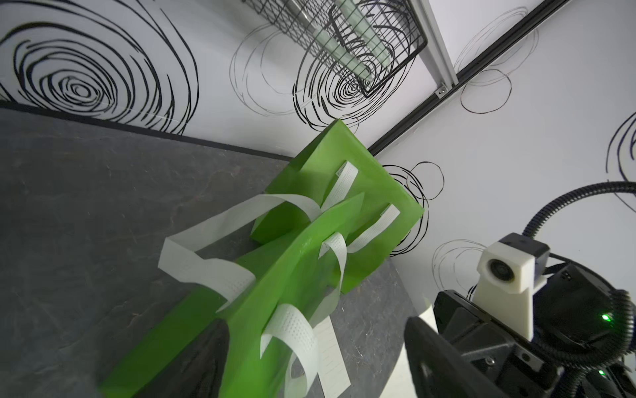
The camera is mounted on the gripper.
How far past the fingertips, in the pointing direction, is the bag located at (x=308, y=176)? -> 0.283 m
Relative to where the hand is now, is the bag located at (x=308, y=176) left or right? -> Left
